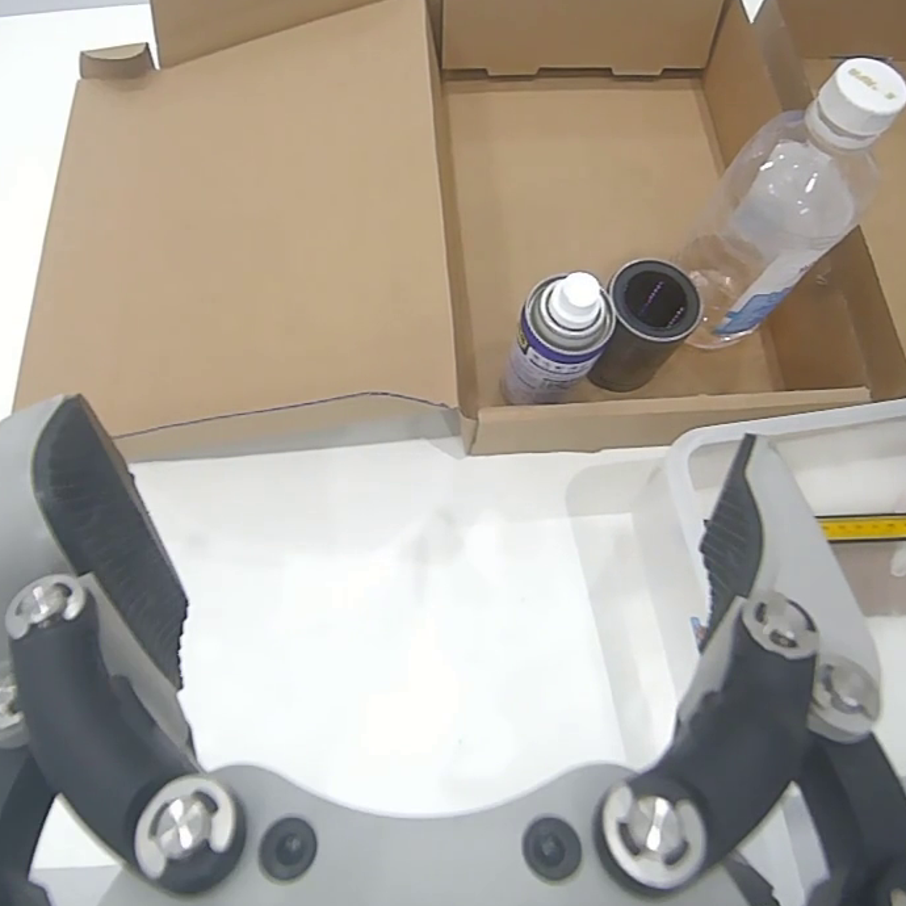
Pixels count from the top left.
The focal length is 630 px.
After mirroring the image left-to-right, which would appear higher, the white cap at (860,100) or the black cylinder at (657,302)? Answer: The white cap
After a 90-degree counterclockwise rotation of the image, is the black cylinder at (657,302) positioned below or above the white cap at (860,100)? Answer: Below
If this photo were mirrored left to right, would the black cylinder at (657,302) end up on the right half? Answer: No
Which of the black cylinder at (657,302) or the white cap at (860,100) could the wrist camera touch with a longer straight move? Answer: The black cylinder
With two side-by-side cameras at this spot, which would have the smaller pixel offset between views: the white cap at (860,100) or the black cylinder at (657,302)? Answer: The black cylinder
